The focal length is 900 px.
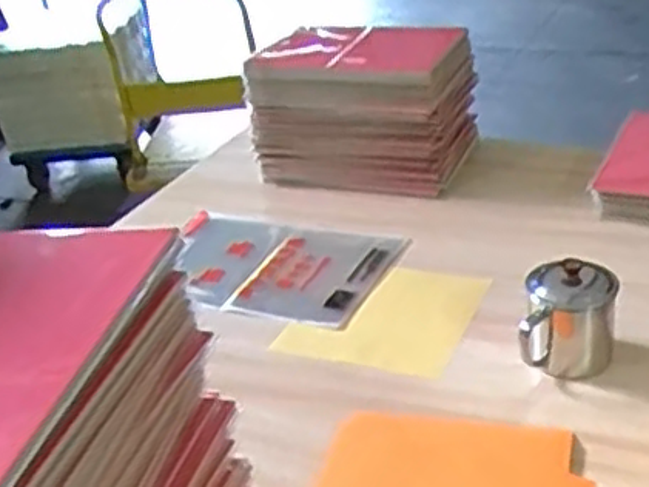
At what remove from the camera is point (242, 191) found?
1287mm

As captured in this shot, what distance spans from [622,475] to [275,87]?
2.359 ft

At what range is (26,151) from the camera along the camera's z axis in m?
2.60

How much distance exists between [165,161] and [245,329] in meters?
1.77

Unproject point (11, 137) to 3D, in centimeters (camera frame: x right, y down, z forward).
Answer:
(-90.8, -30.7, 265.3)

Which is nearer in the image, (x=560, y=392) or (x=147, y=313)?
(x=147, y=313)

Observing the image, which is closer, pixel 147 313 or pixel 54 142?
pixel 147 313

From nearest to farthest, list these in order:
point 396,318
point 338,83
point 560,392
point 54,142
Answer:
point 560,392, point 396,318, point 338,83, point 54,142

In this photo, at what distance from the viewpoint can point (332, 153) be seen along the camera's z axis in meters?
1.27

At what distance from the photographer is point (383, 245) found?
3.761ft

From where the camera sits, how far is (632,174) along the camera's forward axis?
1183mm

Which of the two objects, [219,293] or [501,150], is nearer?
[219,293]

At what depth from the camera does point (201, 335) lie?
59.7 cm

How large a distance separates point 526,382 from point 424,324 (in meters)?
0.16

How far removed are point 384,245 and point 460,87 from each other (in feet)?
1.02

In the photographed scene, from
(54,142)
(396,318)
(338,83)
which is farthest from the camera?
(54,142)

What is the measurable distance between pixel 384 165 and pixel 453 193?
10.6 centimetres

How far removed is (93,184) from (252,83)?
68.12 inches

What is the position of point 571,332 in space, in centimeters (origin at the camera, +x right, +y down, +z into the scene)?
(24.7, 8.9, 89.1)

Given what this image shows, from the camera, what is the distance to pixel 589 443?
0.81 metres

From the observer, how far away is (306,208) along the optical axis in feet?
4.16

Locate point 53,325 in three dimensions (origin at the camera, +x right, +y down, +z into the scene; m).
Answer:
(-0.162, 0.049, 0.544)

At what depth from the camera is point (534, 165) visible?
1.31 meters
